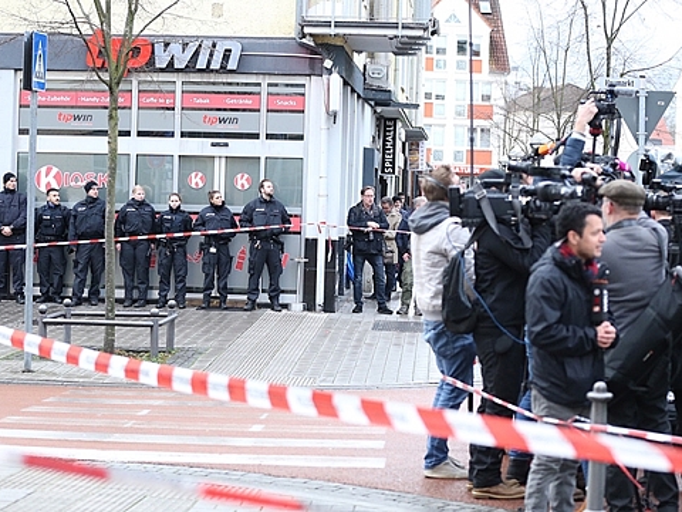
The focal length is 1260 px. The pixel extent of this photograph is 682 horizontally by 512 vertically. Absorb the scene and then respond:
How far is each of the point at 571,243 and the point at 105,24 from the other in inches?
370

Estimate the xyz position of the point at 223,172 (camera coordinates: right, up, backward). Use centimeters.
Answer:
(-187, 133, -2024)

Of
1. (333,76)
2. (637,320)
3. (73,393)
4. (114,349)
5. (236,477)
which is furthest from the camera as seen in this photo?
(333,76)

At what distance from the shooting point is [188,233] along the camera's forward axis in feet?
62.6

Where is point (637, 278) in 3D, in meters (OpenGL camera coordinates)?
(1.70, -0.13, -7.22)

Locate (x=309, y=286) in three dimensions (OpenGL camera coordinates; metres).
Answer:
(-0.50, -0.48, -19.87)

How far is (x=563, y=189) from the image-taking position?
7.66 m

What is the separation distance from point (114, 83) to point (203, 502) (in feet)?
29.2

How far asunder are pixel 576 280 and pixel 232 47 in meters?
13.7

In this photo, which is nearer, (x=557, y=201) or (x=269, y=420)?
(x=557, y=201)

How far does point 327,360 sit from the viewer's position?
49.2 feet

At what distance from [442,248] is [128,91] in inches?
483

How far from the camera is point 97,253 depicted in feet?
64.5

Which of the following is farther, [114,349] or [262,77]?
[262,77]

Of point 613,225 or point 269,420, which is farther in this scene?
point 269,420

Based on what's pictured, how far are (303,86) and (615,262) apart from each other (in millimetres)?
13175

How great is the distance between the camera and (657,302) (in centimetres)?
702

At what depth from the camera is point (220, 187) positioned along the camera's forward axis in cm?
2024

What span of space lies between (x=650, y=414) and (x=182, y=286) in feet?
42.8

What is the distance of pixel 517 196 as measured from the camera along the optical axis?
26.4ft

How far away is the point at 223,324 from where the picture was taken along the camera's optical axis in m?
17.8

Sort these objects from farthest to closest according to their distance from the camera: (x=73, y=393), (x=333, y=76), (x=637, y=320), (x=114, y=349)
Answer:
(x=333, y=76)
(x=114, y=349)
(x=73, y=393)
(x=637, y=320)

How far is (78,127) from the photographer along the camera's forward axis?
20.4m
